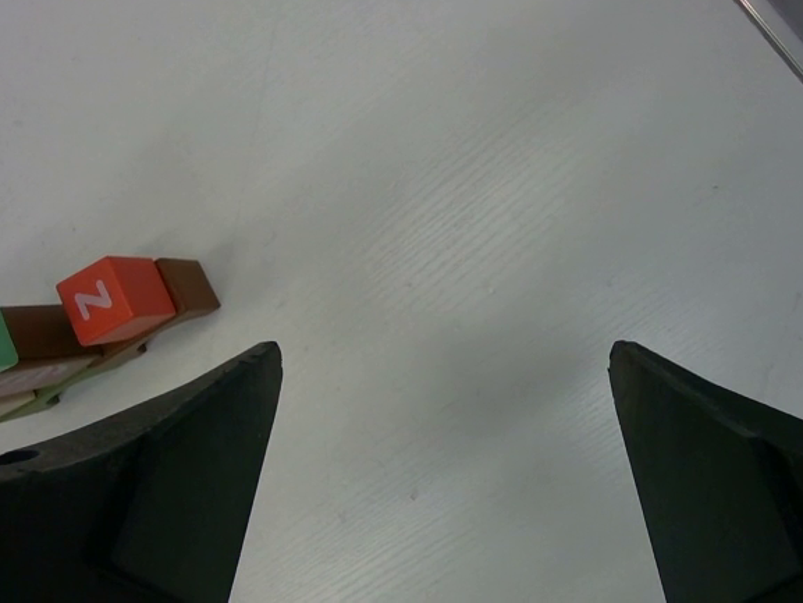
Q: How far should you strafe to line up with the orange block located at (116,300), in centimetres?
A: 14.1 centimetres left
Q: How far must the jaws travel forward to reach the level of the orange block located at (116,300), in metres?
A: 0.057 metres
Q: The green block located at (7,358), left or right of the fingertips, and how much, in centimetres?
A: 16.4 centimetres left
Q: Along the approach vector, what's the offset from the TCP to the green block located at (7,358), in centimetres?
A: 2.3 centimetres
